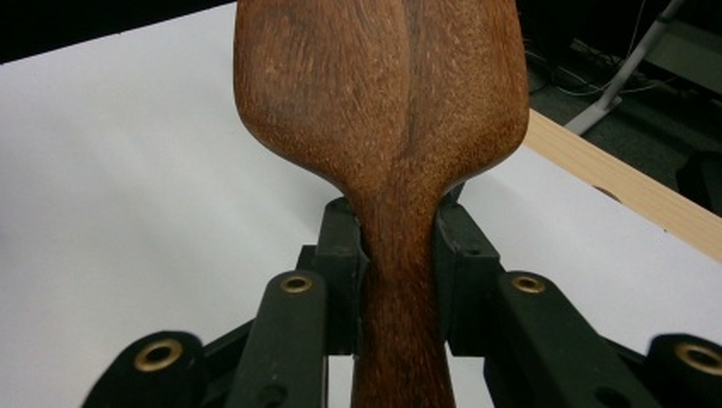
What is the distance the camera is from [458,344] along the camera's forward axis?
77mm

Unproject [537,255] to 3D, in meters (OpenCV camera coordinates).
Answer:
(0.148, 0.044, 0.308)

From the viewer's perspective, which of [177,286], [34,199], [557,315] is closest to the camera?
[557,315]

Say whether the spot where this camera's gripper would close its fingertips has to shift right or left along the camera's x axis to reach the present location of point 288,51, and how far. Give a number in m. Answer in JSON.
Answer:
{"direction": "left", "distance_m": 0.023}

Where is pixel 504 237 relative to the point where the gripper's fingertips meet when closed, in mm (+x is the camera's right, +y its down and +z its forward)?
(115, 22, 205)

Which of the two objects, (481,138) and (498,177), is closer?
(481,138)

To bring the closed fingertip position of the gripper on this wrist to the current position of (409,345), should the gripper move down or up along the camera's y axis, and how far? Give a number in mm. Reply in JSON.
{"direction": "down", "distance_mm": 24}

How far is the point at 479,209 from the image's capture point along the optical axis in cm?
33.5

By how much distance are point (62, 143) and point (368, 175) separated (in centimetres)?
39.5

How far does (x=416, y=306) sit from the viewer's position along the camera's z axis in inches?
3.19

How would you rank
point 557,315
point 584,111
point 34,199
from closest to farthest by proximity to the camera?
1. point 557,315
2. point 34,199
3. point 584,111

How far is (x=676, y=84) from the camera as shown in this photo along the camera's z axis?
5.176ft

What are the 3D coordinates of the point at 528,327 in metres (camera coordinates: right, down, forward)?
(0.027, 0.020, 0.059)

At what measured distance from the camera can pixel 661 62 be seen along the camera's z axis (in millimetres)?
1309

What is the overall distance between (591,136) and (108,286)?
1.623 m

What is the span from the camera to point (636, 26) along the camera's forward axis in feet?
4.834

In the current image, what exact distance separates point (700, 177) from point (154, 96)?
0.964 meters

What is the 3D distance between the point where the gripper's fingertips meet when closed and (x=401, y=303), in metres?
0.035

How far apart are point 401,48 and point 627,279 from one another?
1.054 ft

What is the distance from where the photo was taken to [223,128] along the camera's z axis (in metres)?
0.377

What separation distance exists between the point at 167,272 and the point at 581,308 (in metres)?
0.315

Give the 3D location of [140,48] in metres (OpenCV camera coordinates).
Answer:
(-0.271, -0.191, 0.452)

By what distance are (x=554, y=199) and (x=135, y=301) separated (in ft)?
1.182

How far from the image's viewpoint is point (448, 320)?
77 mm

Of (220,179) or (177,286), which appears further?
(220,179)

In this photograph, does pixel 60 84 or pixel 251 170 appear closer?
pixel 251 170

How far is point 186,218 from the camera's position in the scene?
1.005ft
